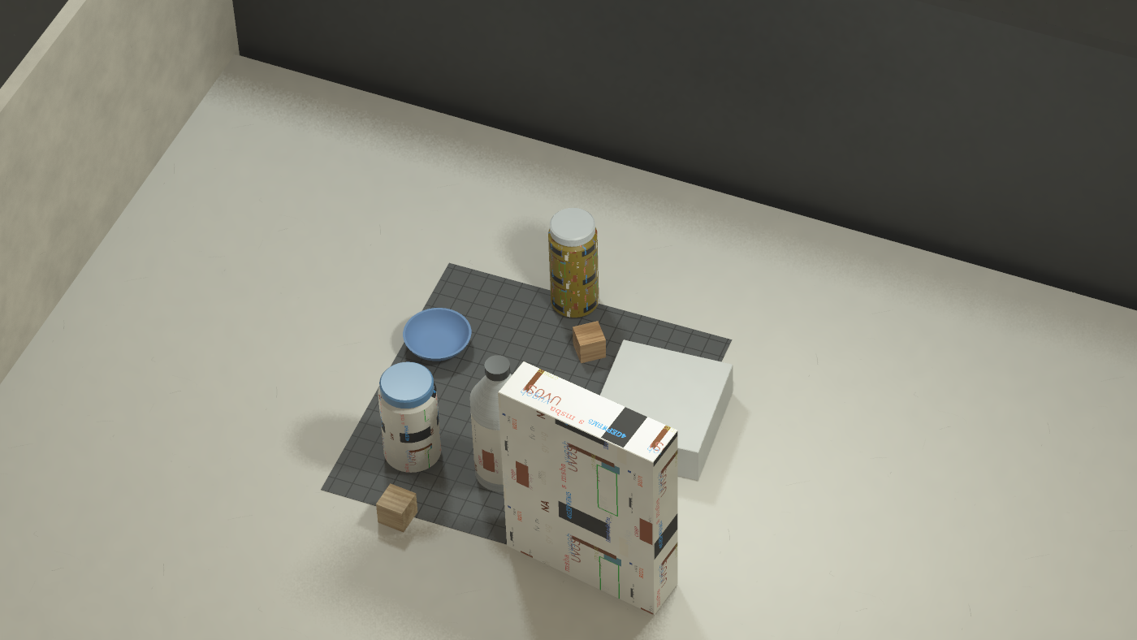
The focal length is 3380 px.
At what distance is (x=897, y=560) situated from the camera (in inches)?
158.18

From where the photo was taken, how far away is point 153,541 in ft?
13.33

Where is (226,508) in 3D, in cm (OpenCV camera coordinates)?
(-41.5, 22.9, 409.5)

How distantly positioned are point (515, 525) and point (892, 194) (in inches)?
27.72

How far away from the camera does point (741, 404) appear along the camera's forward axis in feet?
13.74

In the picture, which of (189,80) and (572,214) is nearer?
(572,214)

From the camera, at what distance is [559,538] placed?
3970mm

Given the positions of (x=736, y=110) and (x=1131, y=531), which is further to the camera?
(x=736, y=110)

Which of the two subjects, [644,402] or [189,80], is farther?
[189,80]

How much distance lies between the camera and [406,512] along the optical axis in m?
4.05

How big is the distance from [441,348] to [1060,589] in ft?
2.75

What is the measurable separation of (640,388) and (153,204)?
744 millimetres

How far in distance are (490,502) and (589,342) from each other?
260 millimetres

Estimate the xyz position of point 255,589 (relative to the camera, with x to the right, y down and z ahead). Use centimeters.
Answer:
(-37.2, 32.0, 401.1)

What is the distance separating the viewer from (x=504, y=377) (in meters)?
3.98

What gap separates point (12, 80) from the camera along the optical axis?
13.348 ft

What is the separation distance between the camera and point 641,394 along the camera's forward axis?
4131 millimetres
